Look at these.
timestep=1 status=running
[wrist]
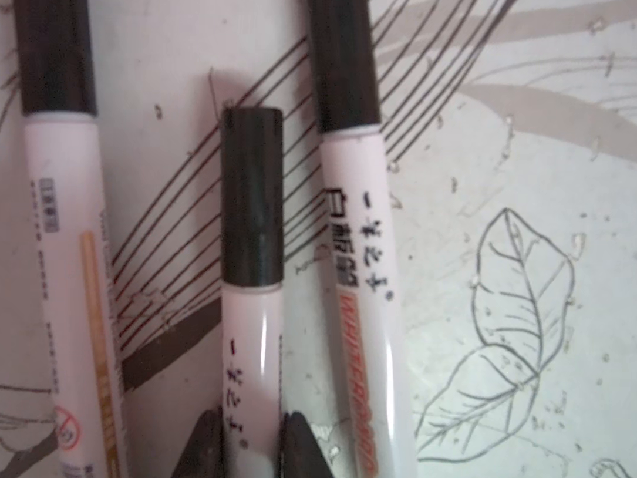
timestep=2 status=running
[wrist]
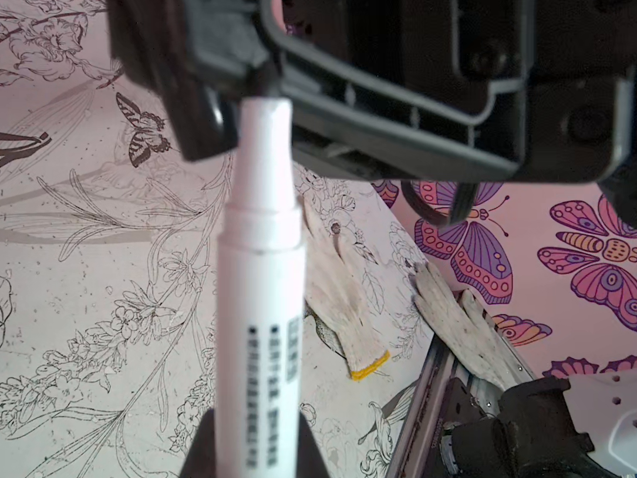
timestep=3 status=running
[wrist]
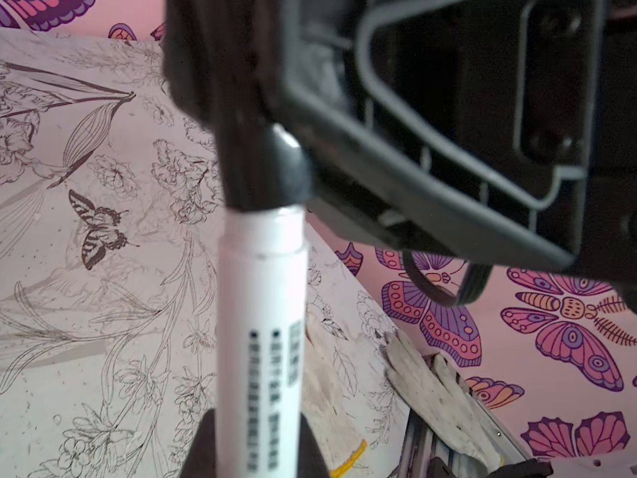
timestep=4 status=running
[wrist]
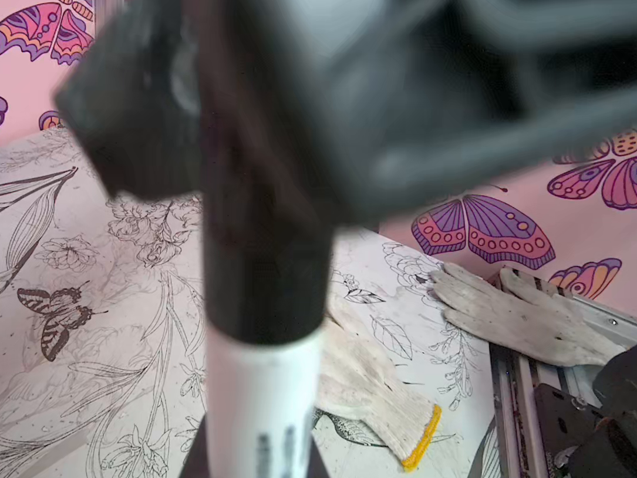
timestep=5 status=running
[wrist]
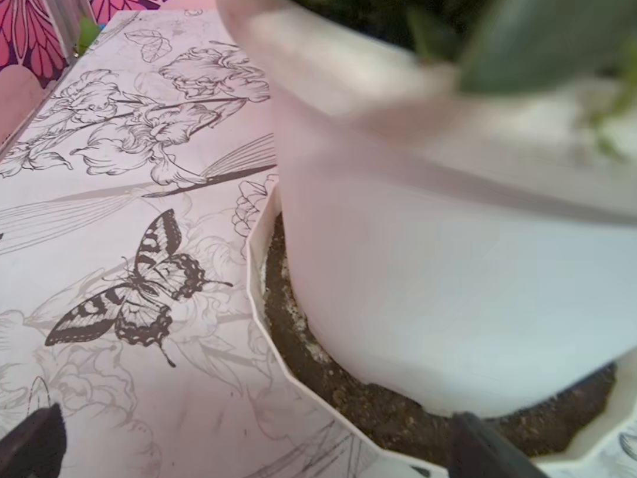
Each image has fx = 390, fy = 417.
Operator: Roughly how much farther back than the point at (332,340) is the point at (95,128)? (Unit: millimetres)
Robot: 107 millimeters.
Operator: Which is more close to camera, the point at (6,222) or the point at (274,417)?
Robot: The point at (274,417), it seems.
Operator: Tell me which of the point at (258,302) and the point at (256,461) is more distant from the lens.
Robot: The more distant is the point at (258,302).
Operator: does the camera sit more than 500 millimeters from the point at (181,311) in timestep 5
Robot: No
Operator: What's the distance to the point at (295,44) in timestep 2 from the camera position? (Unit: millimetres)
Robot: Somewhere near 60 millimeters.
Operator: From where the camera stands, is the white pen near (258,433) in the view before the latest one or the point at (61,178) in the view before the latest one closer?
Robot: I'd say the white pen near (258,433) in the view before the latest one.
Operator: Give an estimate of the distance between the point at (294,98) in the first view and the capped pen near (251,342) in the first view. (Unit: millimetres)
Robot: I get 51 millimeters.
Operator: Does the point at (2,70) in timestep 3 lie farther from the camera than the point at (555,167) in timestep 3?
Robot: Yes
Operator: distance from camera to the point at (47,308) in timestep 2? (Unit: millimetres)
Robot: Around 258 millimeters.
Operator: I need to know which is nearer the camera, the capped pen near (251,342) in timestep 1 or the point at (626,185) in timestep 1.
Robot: It's the capped pen near (251,342) in timestep 1.
